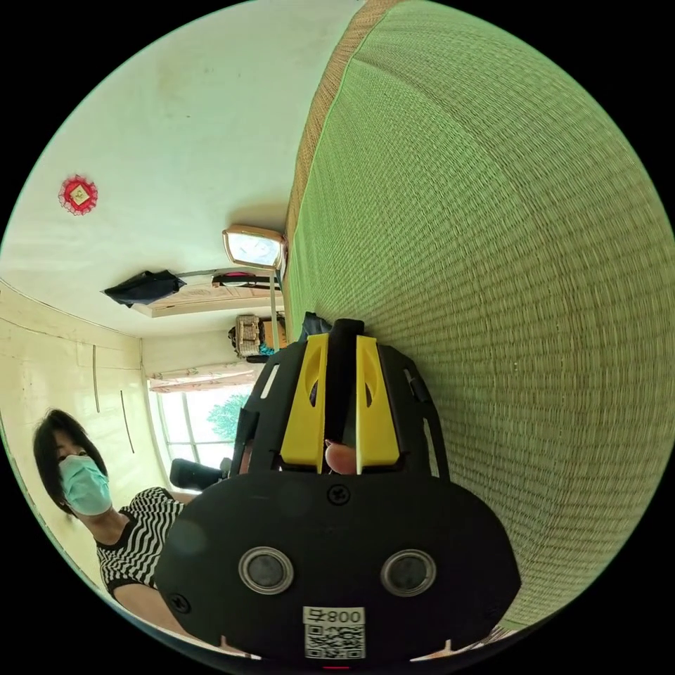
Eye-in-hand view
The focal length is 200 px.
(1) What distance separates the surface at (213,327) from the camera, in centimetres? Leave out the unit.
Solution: 314.7
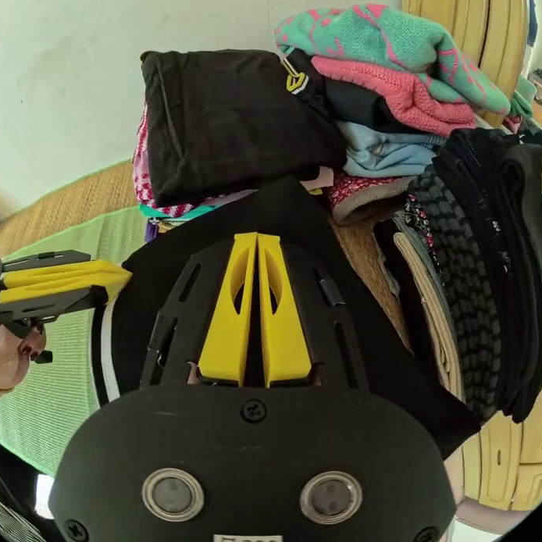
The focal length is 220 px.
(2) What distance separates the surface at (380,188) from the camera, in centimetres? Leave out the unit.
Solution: 33.2
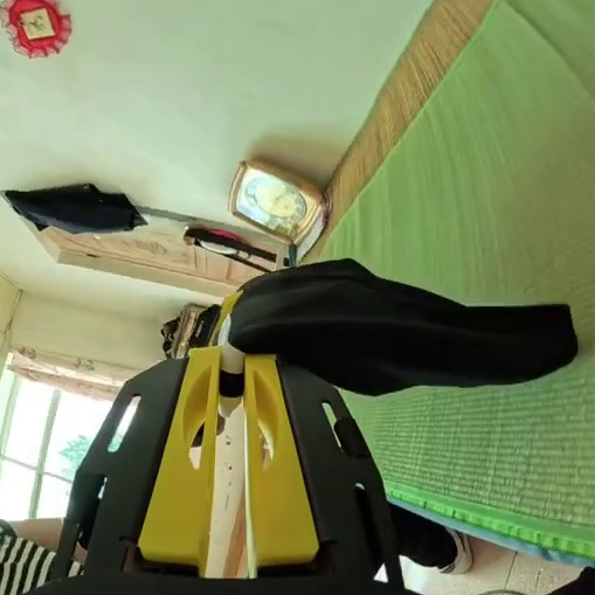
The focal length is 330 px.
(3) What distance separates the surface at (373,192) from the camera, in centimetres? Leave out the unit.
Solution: 106.5
